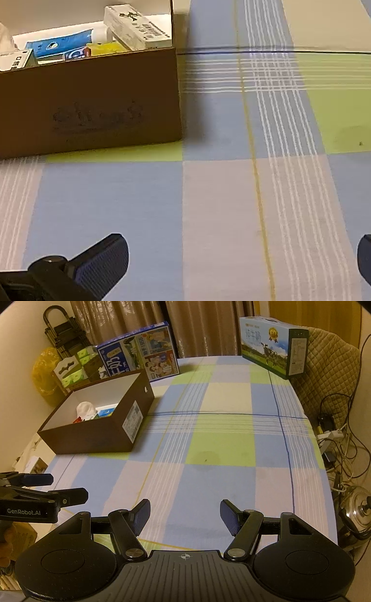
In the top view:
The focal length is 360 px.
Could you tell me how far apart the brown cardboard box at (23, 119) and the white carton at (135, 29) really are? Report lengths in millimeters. Around 185 mm, point to point.
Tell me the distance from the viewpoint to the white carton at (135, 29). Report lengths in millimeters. Approximately 432 mm.
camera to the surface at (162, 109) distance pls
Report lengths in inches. It's 13.2 in away.
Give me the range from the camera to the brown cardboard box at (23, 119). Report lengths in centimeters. About 32.6 cm from the camera.
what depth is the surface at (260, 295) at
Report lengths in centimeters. About 27.1 cm.
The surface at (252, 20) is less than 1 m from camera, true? yes
